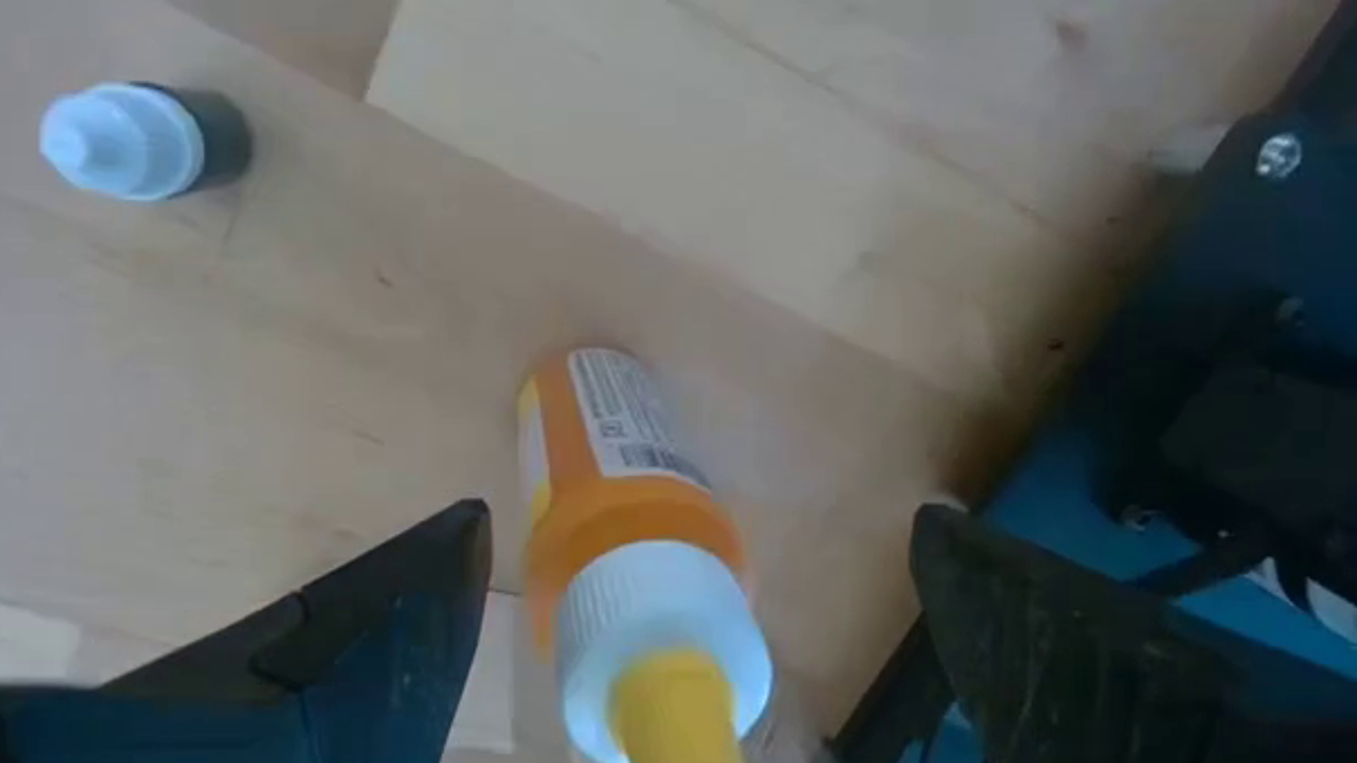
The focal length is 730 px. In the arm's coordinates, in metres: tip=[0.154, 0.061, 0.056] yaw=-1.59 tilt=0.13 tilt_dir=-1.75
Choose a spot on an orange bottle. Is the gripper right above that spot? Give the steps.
Orange bottle: at (629, 550)
Going straight down, the gripper lands at: (706, 525)
Error right in the picture ~ -0.013 m
Error up in the picture ~ 0.005 m (as if seen from straight overhead; perspective puts the point's pixel below the landing spot)
Picture right, in the arm's axes = (cos(yaw), sin(yaw)) = (cos(-1.59), sin(-1.59)) = (-0.019, -1.000)
Picture up, in the arm's axes = (-sin(yaw), cos(yaw)) = (1.000, -0.019)
Move = error right * picture right + error up * picture up = -0.013 * (-0.019, -1.000) + 0.005 * (1.000, -0.019) = (0.005, 0.013) m
New position = tip + move = (0.154, 0.061) + (0.005, 0.013) = (0.159, 0.074) m
Length of the move = sqrt(0.005**2 + 0.013**2) = 0.014 m
Lined up (within 0.02 m)? 0.014 < 0.02, so yes
